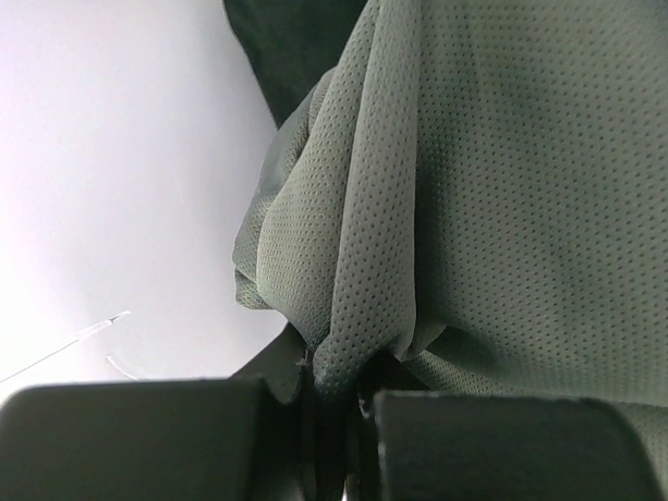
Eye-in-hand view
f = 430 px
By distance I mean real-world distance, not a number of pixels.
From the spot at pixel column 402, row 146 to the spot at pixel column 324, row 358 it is 1.9 inches.
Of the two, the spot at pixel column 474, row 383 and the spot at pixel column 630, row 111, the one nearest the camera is the spot at pixel column 630, row 111.
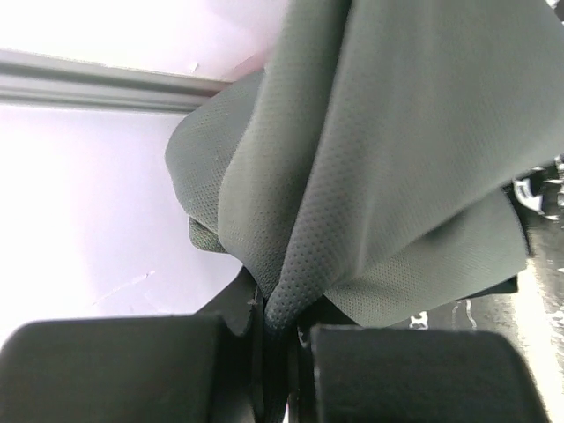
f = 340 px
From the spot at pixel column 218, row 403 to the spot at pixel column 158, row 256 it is 12.4 inches.
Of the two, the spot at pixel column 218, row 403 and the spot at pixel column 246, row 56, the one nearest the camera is the spot at pixel column 218, row 403.
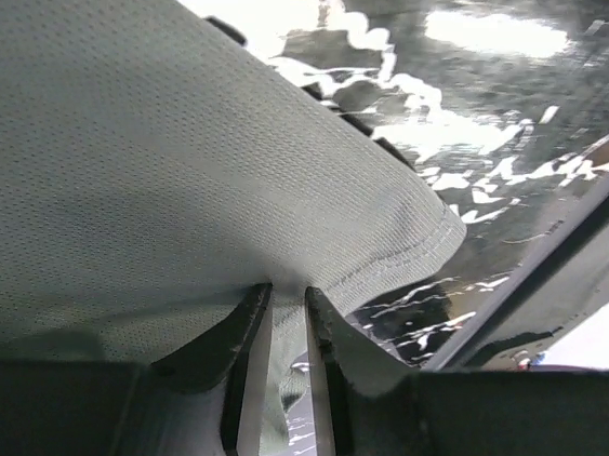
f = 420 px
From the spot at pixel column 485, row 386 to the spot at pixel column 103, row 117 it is 3.3 inches.
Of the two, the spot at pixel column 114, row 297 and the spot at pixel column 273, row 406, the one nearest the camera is the spot at pixel column 114, row 297.
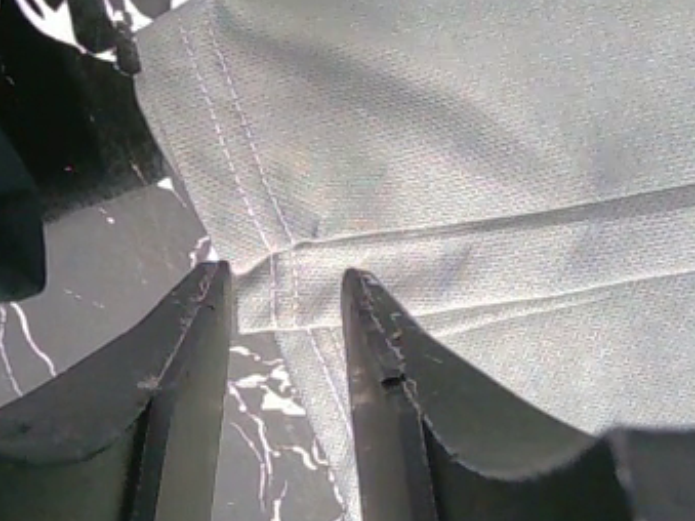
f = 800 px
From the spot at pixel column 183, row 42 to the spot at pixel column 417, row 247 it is 3.0 inches.
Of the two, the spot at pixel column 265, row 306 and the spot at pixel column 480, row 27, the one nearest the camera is the spot at pixel column 480, row 27.
